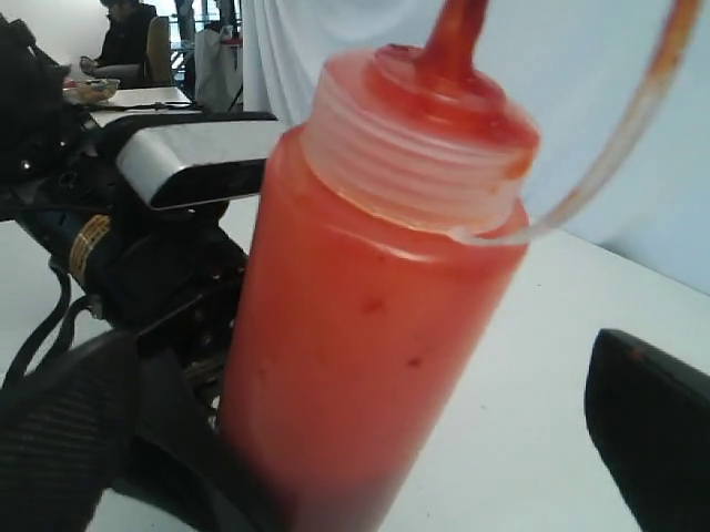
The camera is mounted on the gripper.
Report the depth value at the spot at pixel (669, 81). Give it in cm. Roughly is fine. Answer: 49
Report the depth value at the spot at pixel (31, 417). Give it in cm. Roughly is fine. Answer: 8
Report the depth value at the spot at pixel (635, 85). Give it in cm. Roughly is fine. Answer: 52
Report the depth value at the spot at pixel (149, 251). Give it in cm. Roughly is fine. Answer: 22
